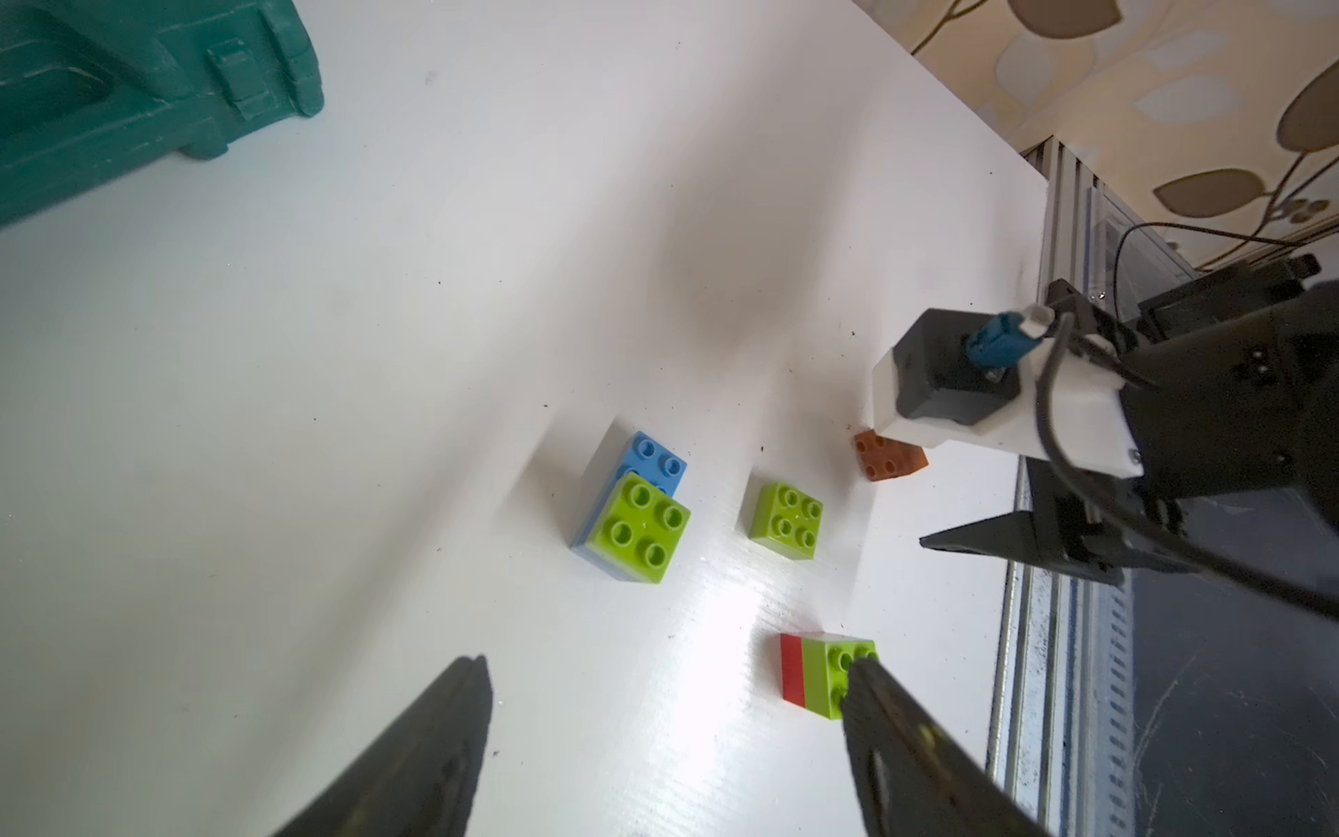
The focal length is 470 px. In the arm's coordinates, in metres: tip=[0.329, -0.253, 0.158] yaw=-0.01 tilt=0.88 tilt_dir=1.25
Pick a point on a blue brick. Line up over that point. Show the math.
Blue brick: pixel (648, 457)
Where the gripper would land: (563, 635)
Offset right in the picture ~ 0.032 m
Offset up in the picture ~ 0.077 m
Picture right, in the arm's axes = (cos(yaw), sin(yaw)) = (cos(-0.01), sin(-0.01)) = (1.000, -0.010)
Picture up, in the arm's axes = (-sin(yaw), cos(yaw)) = (0.010, 1.000)
Move = offset right * picture right + offset up * picture up = 0.032 * (1.000, -0.010) + 0.077 * (0.010, 1.000) = (0.033, 0.077) m
New position = tip + move = (0.329, -0.253) + (0.033, 0.077) = (0.362, -0.176) m
Length of the move = sqrt(0.033**2 + 0.077**2) = 0.084 m
Lined up already (within 0.02 m)? 0.084 >= 0.02, so no
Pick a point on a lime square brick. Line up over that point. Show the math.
Lime square brick: pixel (788, 515)
Where the gripper would land: (563, 635)
Offset right in the picture ~ 0.117 m
Offset up in the picture ~ 0.056 m
Picture right, in the arm's axes = (cos(yaw), sin(yaw)) = (cos(-0.01), sin(-0.01)) = (1.000, -0.010)
Picture up, in the arm's axes = (-sin(yaw), cos(yaw)) = (0.010, 1.000)
Move = offset right * picture right + offset up * picture up = 0.117 * (1.000, -0.010) + 0.056 * (0.010, 1.000) = (0.118, 0.055) m
New position = tip + move = (0.329, -0.253) + (0.118, 0.055) = (0.447, -0.198) m
Length of the move = sqrt(0.118**2 + 0.055**2) = 0.130 m
Lined up already (within 0.02 m)? 0.130 >= 0.02, so no
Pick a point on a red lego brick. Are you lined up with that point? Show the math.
Red lego brick: pixel (792, 652)
Where the gripper would land: (563, 635)
Offset right in the picture ~ 0.121 m
Offset up in the picture ~ -0.011 m
Picture right, in the arm's axes = (cos(yaw), sin(yaw)) = (cos(-0.01), sin(-0.01)) = (1.000, -0.010)
Picture up, in the arm's axes = (-sin(yaw), cos(yaw)) = (0.010, 1.000)
Move = offset right * picture right + offset up * picture up = 0.121 * (1.000, -0.010) + (-0.011) * (0.010, 1.000) = (0.121, -0.012) m
New position = tip + move = (0.329, -0.253) + (0.121, -0.012) = (0.450, -0.265) m
Length of the move = sqrt(0.121**2 + (-0.012)**2) = 0.122 m
Lined up (within 0.02 m)? 0.122 >= 0.02, so no
